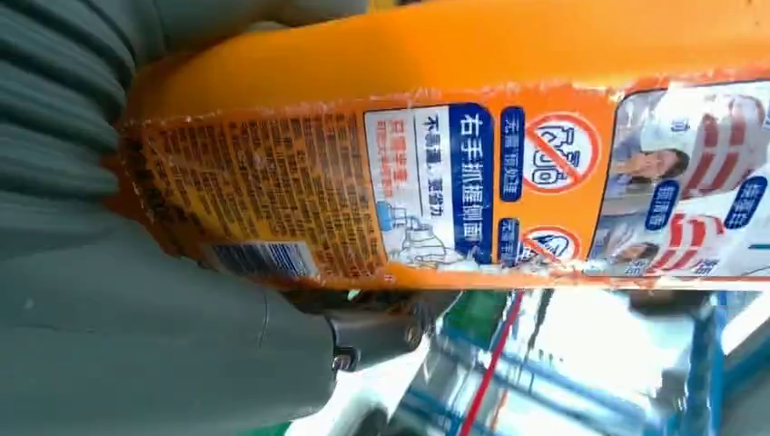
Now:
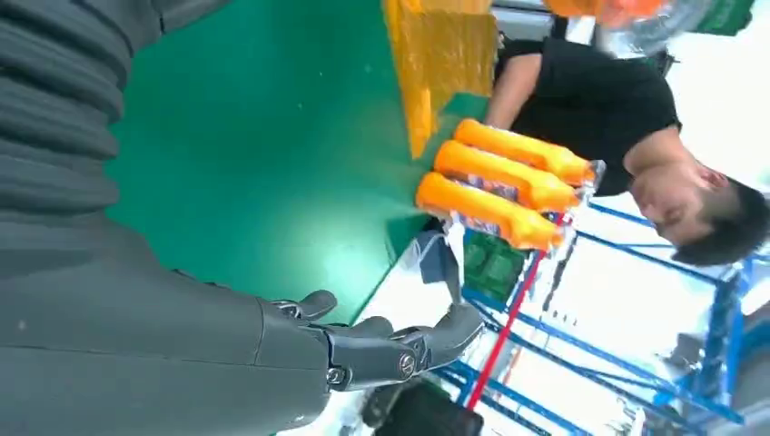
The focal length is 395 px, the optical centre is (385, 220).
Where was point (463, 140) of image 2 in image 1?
hidden
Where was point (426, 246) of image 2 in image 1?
hidden
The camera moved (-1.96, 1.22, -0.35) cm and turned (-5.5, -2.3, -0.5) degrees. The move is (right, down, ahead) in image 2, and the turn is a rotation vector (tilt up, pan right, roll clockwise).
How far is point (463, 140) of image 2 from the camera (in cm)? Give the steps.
Match in image 1: hidden, so can't triangulate
Depth by eye ≈ 76.9 cm
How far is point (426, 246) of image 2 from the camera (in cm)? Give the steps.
Match in image 1: hidden, so can't triangulate
Depth by eye ≈ 79.9 cm
